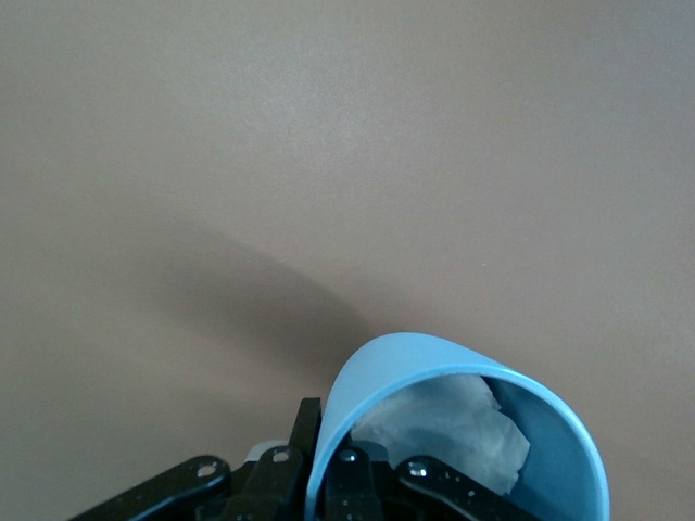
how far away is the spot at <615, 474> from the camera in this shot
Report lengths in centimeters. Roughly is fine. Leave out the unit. 26
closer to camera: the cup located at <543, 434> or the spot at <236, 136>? cup located at <543, 434>
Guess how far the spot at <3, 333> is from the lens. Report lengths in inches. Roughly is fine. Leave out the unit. 9
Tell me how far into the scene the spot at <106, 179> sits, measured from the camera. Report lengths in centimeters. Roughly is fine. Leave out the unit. 23
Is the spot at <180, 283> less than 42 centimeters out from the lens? Yes.
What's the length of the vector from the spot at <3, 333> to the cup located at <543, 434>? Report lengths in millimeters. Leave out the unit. 283
